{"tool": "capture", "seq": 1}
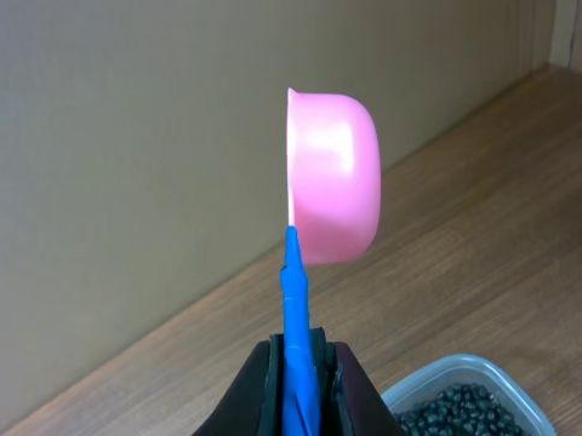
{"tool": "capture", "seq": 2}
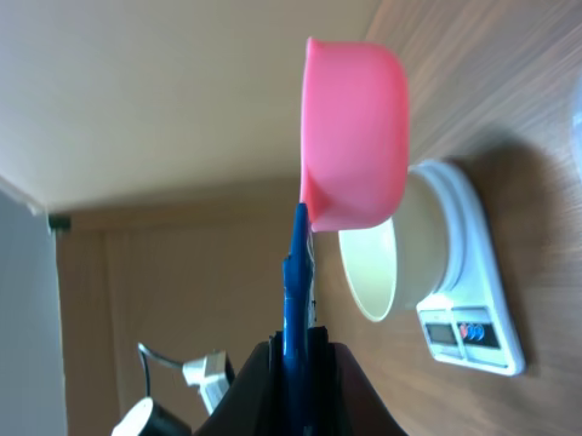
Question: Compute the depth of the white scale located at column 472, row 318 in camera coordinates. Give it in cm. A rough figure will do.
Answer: 37 cm.

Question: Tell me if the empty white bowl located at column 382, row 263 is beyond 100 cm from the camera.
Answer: Nope.

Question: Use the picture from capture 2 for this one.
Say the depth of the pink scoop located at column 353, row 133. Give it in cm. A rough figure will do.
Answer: 13 cm.

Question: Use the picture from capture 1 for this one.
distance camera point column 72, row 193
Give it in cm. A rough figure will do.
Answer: 43 cm.

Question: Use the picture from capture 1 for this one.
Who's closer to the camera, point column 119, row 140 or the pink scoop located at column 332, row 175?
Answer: The pink scoop located at column 332, row 175.

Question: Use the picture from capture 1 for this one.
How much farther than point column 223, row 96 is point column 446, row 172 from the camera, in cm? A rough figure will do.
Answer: 12 cm.

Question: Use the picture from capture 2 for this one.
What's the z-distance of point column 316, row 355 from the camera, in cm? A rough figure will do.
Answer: 8 cm.

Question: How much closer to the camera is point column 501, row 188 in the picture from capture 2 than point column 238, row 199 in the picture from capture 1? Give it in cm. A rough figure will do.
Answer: 19 cm.

